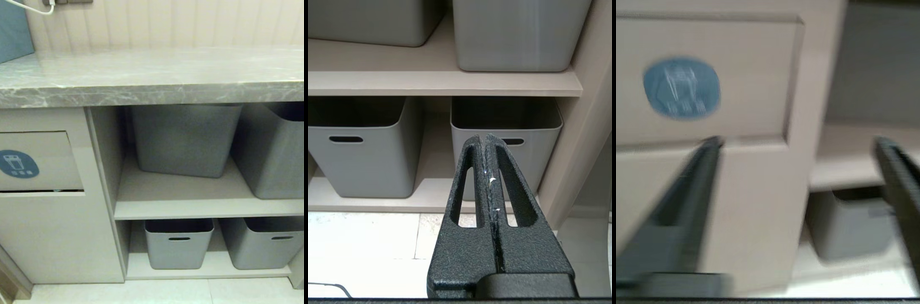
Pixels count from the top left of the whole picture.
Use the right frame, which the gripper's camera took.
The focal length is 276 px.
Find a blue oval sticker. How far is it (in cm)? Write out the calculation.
Pixel: (682, 86)
Endpoints: (645, 93), (719, 84)
Size in the image = sqrt((719 - 645)^2 + (93 - 84)^2) = 75 px
Real size ≈ 9.9 cm
Distance = focal length * real size / size in the image = 276 * 9.9 / 75 = 36.4 cm
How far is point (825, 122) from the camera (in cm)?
73.0
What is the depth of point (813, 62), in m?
0.386
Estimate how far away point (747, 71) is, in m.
0.381
